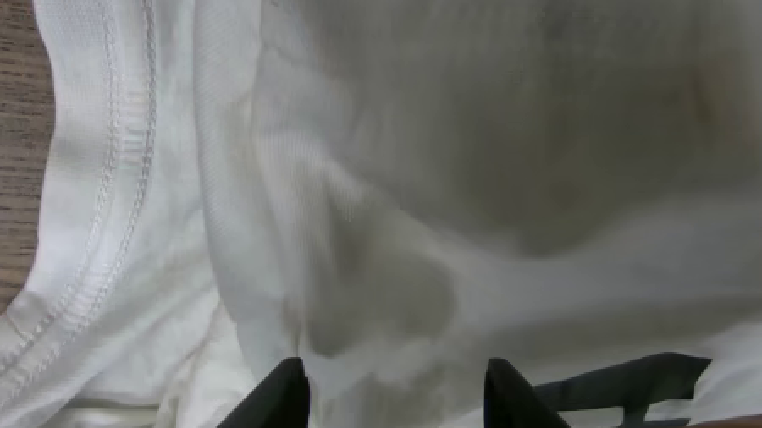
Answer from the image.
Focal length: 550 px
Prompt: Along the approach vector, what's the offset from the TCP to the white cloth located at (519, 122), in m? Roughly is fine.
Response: 0.06 m

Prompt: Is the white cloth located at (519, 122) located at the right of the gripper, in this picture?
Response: yes

